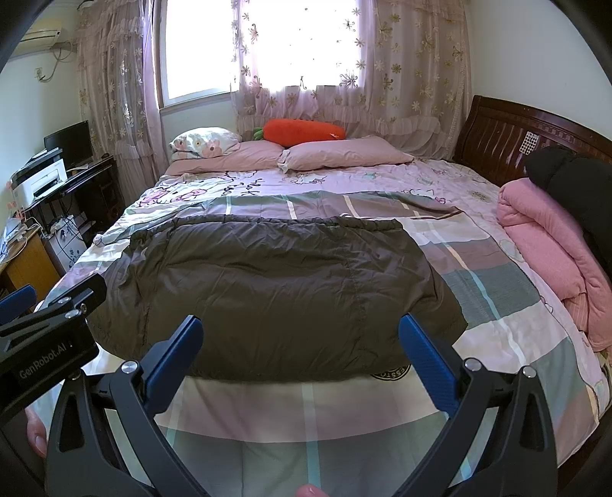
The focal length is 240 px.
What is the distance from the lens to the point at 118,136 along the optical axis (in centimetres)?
113.0

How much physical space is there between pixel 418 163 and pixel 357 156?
1.359 ft

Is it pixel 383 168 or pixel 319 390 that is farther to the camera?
pixel 383 168

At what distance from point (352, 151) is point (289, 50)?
2.493ft

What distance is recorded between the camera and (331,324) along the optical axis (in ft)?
0.872

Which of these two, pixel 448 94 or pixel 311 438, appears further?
pixel 448 94

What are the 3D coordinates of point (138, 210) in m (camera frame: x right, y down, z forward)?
(-0.691, -0.171, 0.808)

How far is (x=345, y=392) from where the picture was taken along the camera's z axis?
0.921ft

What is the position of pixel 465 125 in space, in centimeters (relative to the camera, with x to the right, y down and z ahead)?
(120.2, -93.3, 126.0)

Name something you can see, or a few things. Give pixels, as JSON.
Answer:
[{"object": "folded pink blanket", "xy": [551, 245]}, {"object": "dark headboard", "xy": [509, 134]}]

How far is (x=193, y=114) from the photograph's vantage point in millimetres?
1279

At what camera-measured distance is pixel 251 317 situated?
258 mm

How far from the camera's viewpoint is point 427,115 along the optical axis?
124.7 cm

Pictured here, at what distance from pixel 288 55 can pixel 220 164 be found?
0.794 meters

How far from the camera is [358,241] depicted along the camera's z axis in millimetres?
357

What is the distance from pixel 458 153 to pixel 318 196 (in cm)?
136.0

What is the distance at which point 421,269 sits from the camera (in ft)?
1.071

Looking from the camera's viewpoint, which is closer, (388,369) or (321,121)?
(388,369)
